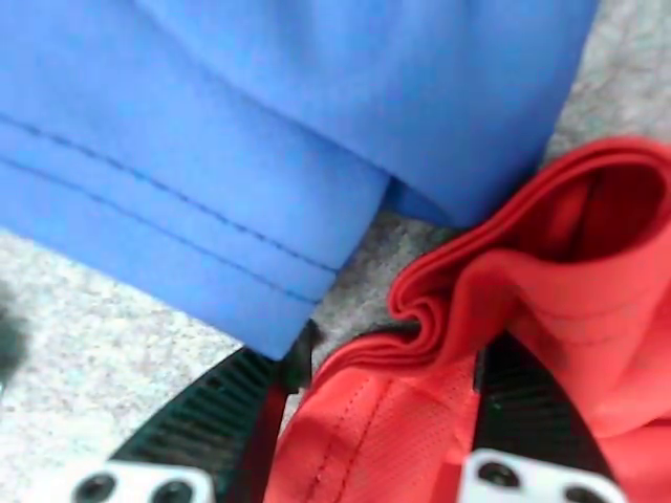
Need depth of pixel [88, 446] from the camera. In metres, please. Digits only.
0.136
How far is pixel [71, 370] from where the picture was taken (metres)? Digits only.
0.121
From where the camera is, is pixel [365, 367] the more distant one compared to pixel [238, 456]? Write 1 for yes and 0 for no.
1
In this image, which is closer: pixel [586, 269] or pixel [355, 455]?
pixel [586, 269]
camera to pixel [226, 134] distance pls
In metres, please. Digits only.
0.066
